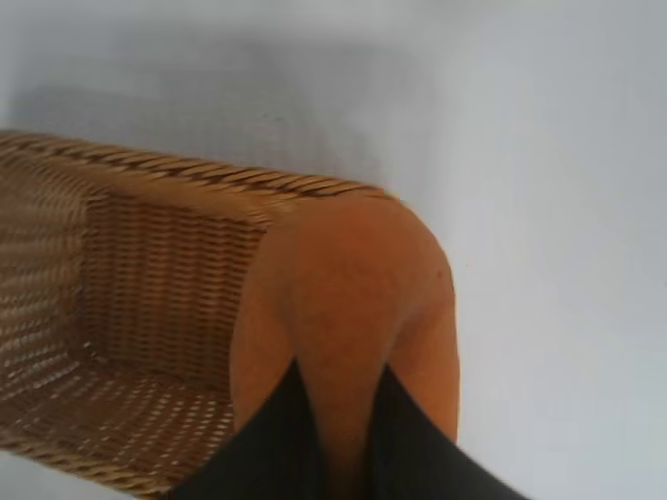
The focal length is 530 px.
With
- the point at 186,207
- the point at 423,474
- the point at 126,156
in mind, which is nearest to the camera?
the point at 423,474

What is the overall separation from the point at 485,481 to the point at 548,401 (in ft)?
0.917

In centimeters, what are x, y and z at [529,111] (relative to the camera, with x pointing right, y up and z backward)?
(11.5, 8.0, -31.6)

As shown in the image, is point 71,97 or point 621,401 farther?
point 71,97

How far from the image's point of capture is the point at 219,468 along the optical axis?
69 mm

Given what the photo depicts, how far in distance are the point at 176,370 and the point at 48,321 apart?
97 mm

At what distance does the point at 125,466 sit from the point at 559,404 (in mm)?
253

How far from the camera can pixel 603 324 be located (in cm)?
30.9

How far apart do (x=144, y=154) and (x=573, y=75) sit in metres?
0.248

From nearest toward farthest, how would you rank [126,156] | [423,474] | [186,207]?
[423,474] → [126,156] → [186,207]

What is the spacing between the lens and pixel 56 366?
1.216 feet

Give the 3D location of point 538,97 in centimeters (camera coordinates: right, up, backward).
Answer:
(11.9, 8.8, -31.5)

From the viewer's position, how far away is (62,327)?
379mm

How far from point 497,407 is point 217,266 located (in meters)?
0.200

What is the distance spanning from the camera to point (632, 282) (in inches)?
12.02

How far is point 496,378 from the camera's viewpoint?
0.324m

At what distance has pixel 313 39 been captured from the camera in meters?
0.341

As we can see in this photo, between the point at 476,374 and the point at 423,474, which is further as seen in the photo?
the point at 476,374

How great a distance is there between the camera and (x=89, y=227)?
376 millimetres

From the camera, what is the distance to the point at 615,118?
307 mm

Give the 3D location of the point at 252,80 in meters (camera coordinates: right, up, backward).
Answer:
(-0.056, 0.109, -0.349)

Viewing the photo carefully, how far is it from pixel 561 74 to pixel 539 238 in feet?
0.321
